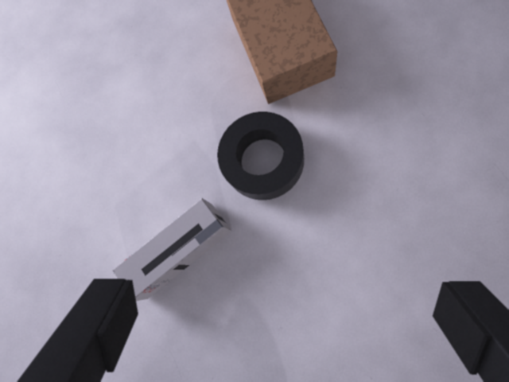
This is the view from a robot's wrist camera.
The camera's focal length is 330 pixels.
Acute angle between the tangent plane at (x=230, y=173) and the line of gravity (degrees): 90°
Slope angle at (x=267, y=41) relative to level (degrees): 0°
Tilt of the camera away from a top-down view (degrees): 16°
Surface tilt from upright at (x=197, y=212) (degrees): 90°
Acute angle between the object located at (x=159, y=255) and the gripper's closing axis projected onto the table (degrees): 38°
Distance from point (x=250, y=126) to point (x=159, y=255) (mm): 103 mm
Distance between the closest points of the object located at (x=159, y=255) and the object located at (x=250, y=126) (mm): 19 mm
